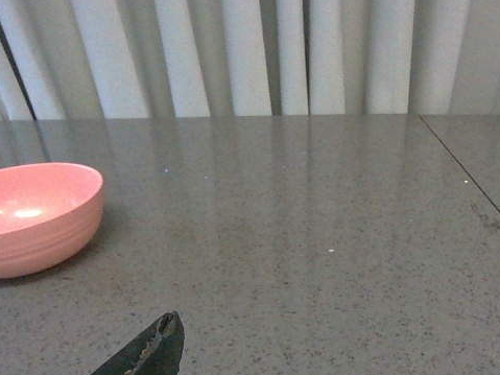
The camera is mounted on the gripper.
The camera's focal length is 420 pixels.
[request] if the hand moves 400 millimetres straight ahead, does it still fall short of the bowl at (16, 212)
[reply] no
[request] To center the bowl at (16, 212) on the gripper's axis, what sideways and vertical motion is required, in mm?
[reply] Go 269 millimetres to the left and 104 millimetres down.
